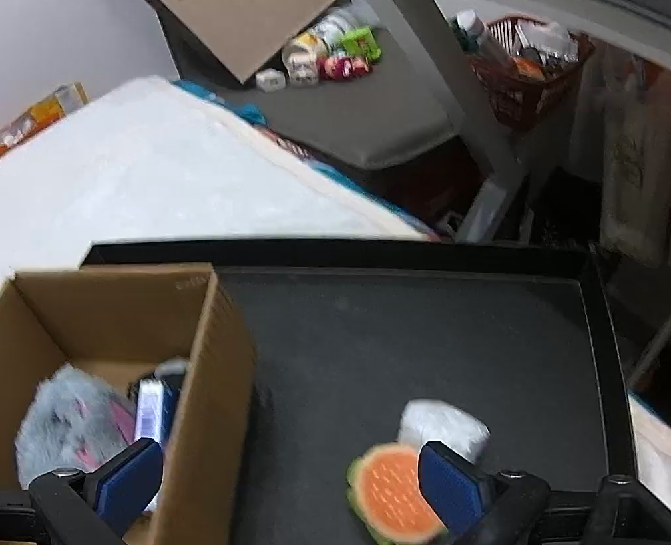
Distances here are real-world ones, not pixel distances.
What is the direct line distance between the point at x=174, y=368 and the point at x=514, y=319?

233mm.

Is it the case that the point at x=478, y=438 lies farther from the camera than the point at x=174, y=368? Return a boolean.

False

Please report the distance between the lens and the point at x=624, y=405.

253mm.

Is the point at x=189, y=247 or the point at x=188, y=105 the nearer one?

The point at x=189, y=247.

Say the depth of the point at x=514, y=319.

337mm.

